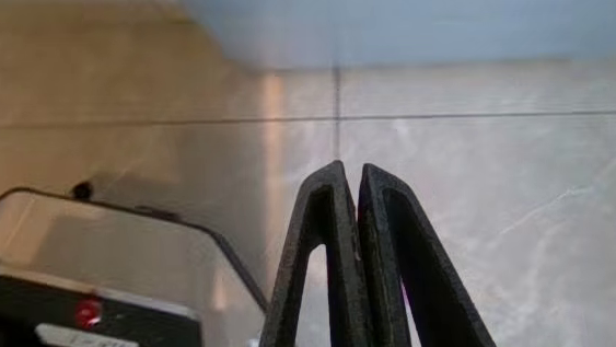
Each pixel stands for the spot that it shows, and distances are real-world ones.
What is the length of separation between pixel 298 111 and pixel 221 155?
132 millimetres

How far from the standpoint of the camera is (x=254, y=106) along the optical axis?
1.054 m

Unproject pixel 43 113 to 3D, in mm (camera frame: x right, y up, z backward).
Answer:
(-412, 93, -1092)

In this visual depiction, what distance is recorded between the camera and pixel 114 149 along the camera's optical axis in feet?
3.532

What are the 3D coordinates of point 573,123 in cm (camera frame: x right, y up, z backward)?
(37.0, 7.0, -99.7)

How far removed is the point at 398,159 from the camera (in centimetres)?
102.1

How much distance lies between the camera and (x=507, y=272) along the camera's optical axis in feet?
3.252

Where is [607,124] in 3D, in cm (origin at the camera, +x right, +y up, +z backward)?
(41.5, 6.8, -99.1)

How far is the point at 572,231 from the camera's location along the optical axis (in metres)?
0.986

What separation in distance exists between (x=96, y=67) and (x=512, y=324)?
2.372ft

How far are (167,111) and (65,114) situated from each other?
0.165 m

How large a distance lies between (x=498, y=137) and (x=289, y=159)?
30.0 cm

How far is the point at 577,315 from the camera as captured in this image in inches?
38.37

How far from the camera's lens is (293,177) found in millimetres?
1033

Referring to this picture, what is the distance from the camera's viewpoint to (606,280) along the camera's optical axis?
97.4cm

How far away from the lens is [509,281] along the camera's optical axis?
0.990m
